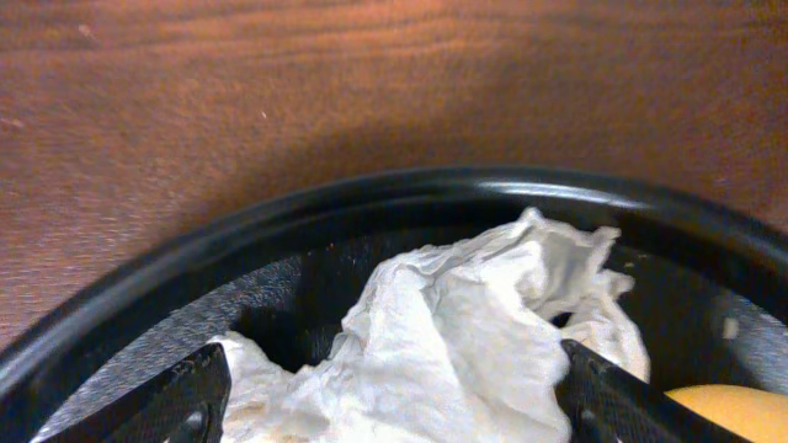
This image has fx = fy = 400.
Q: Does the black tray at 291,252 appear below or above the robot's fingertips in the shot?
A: above
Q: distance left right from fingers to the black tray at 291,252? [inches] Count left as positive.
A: 1.2
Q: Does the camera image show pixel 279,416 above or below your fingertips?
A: below
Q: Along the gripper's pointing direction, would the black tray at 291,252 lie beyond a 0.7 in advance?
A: yep
